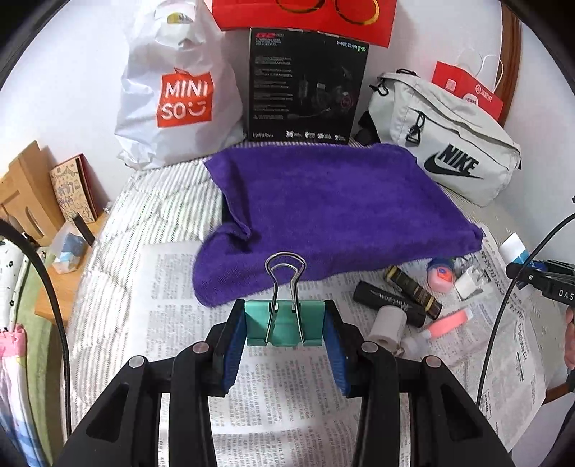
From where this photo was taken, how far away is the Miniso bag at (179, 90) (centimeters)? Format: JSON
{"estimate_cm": 22.8}
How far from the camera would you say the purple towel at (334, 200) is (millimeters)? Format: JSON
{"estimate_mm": 286}
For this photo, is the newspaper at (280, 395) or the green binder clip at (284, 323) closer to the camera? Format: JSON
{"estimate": "green binder clip"}
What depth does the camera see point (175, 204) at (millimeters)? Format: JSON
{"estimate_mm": 275}
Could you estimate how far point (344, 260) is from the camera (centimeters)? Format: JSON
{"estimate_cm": 20.2}
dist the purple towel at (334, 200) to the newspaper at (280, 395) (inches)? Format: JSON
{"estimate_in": 9.4}
